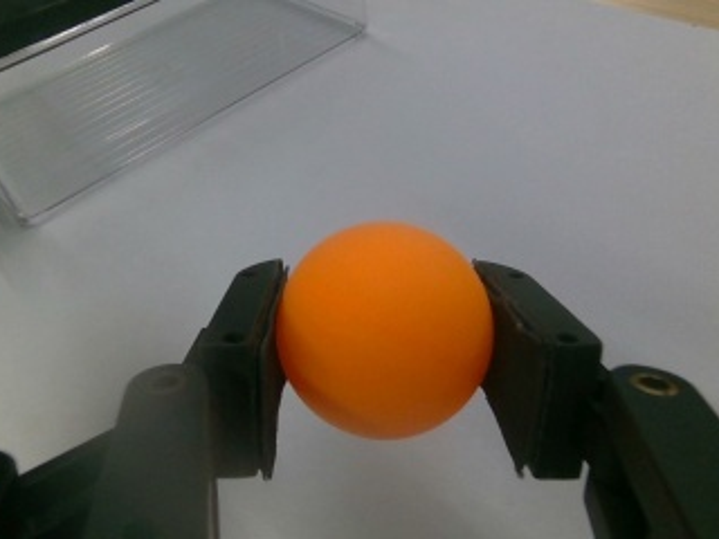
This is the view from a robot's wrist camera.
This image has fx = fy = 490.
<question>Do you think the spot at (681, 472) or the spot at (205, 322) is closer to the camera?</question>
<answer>the spot at (681, 472)</answer>
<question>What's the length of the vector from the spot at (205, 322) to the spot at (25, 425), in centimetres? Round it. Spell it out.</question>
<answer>eight centimetres</answer>
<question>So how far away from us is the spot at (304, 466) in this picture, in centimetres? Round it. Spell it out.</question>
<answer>sixteen centimetres</answer>
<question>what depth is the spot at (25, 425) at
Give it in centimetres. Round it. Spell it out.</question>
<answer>eighteen centimetres</answer>
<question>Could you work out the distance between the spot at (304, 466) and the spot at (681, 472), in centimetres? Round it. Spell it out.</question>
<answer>thirteen centimetres</answer>
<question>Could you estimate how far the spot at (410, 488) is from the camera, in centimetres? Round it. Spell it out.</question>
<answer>fifteen centimetres</answer>
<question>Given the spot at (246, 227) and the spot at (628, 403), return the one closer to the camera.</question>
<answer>the spot at (628, 403)</answer>
